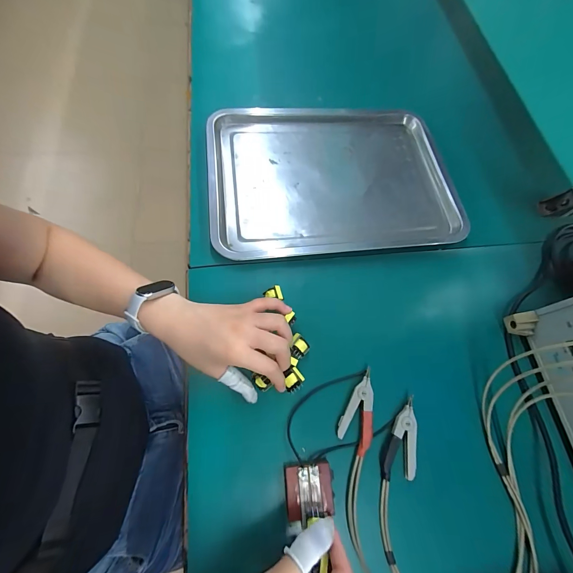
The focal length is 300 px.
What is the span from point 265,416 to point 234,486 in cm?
7.7

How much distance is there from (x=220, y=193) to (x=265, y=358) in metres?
0.275

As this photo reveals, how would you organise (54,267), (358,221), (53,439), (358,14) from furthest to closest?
(358,14), (358,221), (54,267), (53,439)

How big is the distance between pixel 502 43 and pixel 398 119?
1.087m

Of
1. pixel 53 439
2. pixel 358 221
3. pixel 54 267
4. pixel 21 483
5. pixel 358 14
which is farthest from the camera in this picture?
pixel 358 14

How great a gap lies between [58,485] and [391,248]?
0.483 meters

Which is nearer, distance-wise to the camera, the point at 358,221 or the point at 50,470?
the point at 50,470

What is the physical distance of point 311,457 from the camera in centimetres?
33.9

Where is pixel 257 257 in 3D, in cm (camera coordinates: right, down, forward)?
(-3.9, -4.0, 40.6)

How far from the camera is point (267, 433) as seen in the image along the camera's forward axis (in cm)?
35.2

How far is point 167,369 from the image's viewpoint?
1.552 ft

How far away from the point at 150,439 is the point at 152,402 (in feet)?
0.158

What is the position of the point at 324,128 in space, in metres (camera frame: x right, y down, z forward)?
(0.066, -0.277, 0.523)

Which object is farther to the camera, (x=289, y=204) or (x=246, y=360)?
(x=289, y=204)

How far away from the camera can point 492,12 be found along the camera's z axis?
1.088 meters

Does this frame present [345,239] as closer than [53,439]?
No

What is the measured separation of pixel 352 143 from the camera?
51.6 cm

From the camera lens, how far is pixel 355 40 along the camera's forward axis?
43.86 inches

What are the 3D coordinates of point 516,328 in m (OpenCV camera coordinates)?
(0.299, 0.054, 0.388)

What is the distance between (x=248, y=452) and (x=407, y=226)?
0.379 meters

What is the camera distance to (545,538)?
0.352 meters

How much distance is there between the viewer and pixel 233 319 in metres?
0.327

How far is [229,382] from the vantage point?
1.109 ft
